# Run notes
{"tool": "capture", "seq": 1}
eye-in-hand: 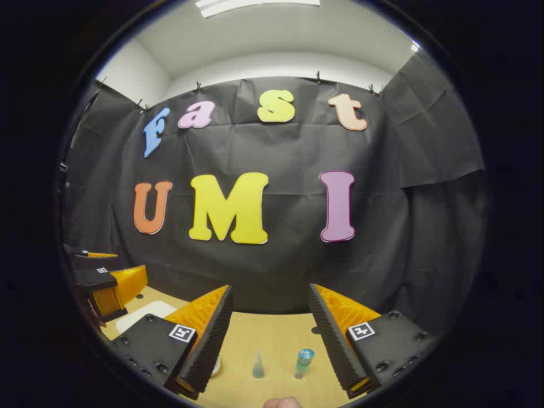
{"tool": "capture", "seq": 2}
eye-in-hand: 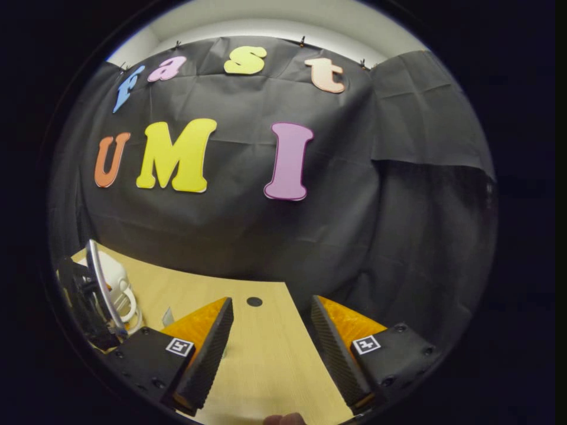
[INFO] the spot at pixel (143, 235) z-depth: 668 millimetres.
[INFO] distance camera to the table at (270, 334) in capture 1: 544 millimetres.
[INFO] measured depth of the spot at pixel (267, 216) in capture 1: 745 millimetres.
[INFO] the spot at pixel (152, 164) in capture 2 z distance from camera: 639 millimetres.
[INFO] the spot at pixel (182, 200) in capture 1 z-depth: 792 millimetres.
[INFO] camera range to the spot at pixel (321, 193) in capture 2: 771 millimetres.
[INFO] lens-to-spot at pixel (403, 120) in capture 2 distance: 670 millimetres.
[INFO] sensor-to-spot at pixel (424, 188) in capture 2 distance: 642 millimetres.
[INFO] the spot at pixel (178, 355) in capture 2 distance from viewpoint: 53 millimetres.
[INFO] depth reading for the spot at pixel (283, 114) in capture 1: 785 millimetres.
